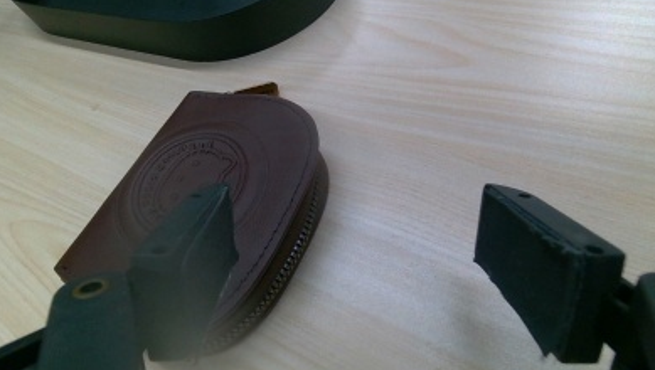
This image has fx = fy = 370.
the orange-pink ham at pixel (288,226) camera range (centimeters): no orange-pink ham visible
viewer distance to the brown leather zip pouch at pixel (258,158) (centimeters): 14.5
the point at (211,195) distance from viewpoint (centimeters): 8.7
estimated depth of the point at (319,167) (centimeters): 14.9
